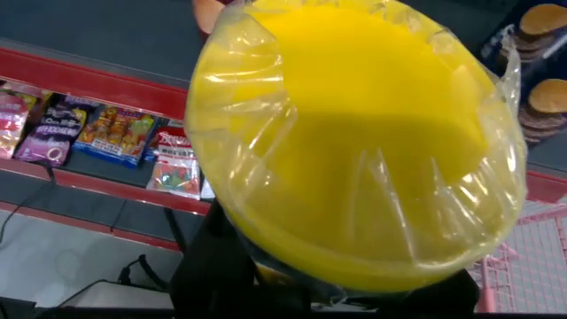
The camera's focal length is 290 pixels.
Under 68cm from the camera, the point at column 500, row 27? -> Yes.
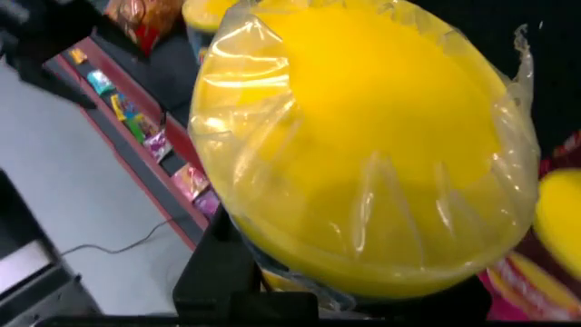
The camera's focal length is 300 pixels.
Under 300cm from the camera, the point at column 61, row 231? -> Yes.
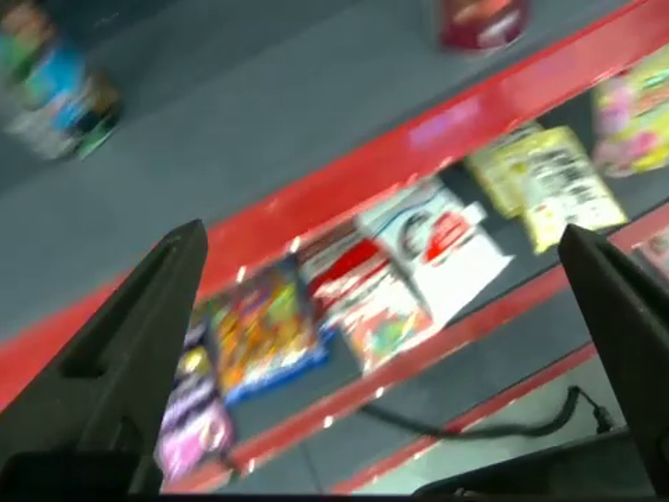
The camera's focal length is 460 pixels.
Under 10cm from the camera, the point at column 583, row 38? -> No.
